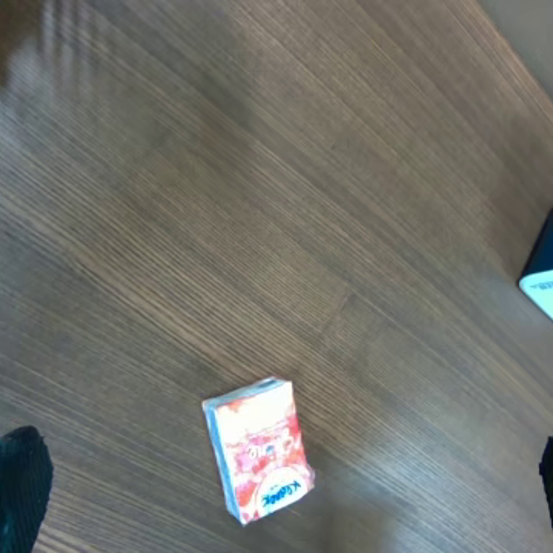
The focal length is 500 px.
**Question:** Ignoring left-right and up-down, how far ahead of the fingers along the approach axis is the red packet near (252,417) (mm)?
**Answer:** About 156 millimetres

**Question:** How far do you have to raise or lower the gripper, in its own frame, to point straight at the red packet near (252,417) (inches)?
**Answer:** Down 5.1 inches

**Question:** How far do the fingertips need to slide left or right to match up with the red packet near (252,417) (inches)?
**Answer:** Left 1.1 inches

